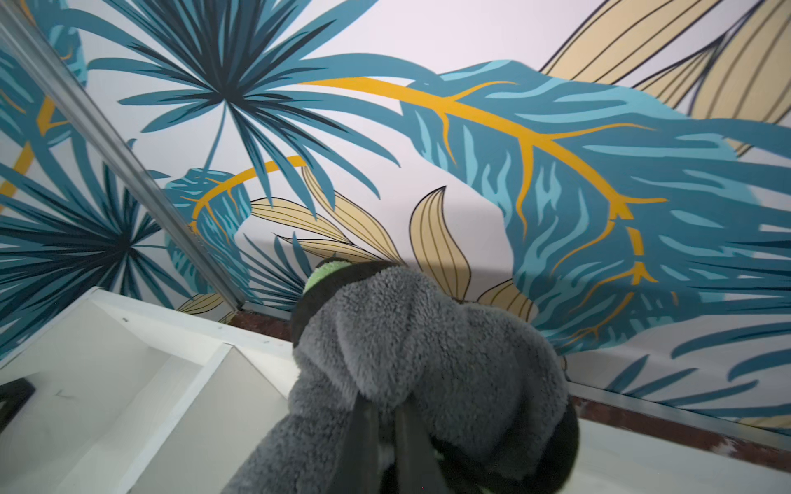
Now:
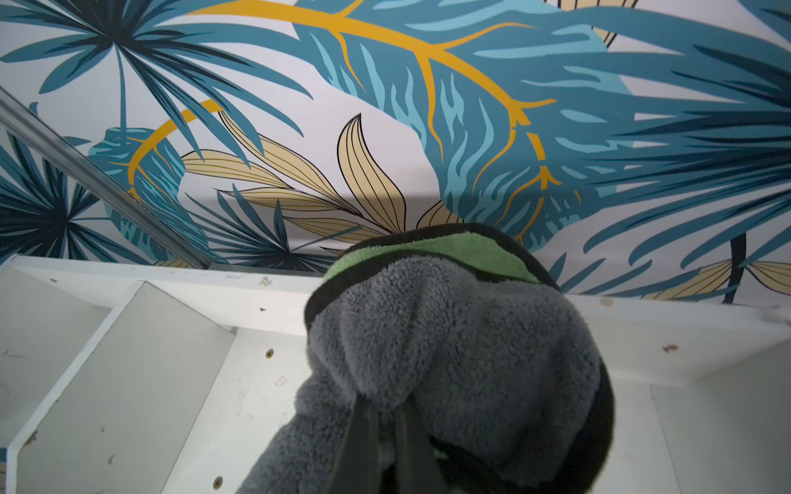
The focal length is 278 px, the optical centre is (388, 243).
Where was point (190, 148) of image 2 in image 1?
[263, 195]
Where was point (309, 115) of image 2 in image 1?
[392, 180]
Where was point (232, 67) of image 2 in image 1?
[328, 131]
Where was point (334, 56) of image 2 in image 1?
[433, 133]
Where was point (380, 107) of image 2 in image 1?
[468, 183]
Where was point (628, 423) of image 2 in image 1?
out of view
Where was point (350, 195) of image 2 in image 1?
[412, 259]
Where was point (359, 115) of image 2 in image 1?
[443, 187]
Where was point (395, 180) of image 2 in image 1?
[466, 252]
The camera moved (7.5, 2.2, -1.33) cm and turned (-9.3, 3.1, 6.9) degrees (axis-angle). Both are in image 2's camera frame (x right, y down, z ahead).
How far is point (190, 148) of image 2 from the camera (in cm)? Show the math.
In image 1: (263, 195)
Lens distortion: small
Without the rotation = (263, 195) rotated by (9.3, -3.1, -6.9) degrees = (231, 163)
Disparity in x = 231 - 190 = 41 px
Pixels from centre = 231 - 388 = -157 px
Depth = (focal length * move right - pixels from centre * move ahead) / disparity = (278 * 7.5 - (-157) * (-1.33)) / 41 = (2085 - 208.81) / 41 = 1876.19 / 41 = 45.8 cm
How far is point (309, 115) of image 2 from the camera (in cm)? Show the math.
In image 1: (392, 180)
Lens distortion: small, but non-square pixels can throw off triangulation
Estimated depth: about 35.6 cm
